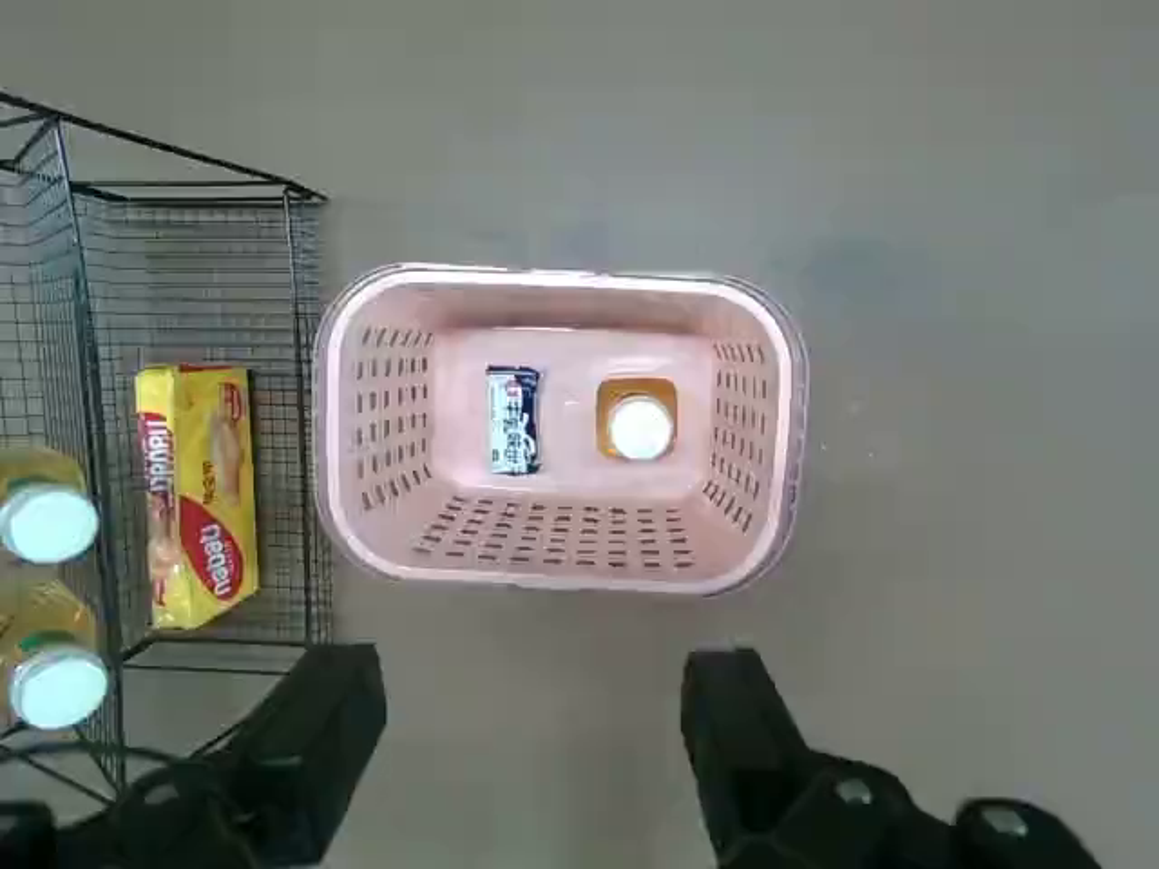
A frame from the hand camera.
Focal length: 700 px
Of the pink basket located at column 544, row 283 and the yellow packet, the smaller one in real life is the yellow packet.
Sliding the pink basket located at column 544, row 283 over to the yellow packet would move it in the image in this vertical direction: down.
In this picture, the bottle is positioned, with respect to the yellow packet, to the right.
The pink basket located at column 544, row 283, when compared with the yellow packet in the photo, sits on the right.
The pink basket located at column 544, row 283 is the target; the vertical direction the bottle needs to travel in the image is up.
